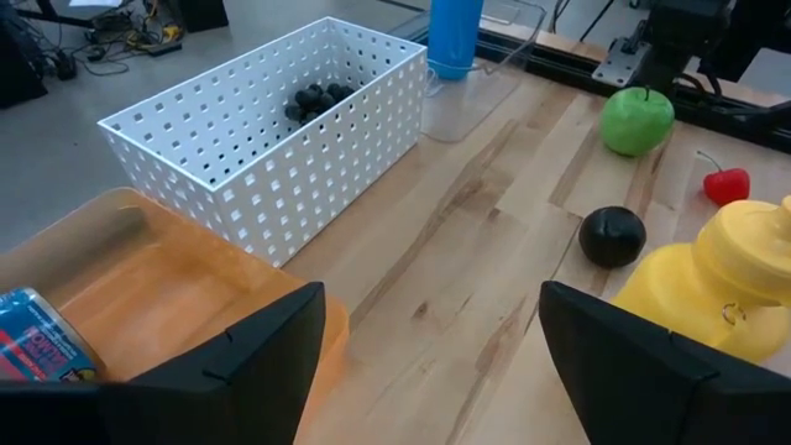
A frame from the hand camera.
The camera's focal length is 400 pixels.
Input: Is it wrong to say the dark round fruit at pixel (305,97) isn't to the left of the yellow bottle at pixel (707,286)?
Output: yes
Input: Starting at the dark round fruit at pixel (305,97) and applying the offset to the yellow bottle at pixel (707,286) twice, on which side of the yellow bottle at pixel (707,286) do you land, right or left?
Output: right
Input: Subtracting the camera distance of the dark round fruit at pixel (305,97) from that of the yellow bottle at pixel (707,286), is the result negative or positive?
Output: negative
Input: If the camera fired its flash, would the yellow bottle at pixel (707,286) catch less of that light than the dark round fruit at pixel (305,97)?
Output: no
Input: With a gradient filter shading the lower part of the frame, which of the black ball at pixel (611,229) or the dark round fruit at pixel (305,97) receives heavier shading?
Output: the black ball
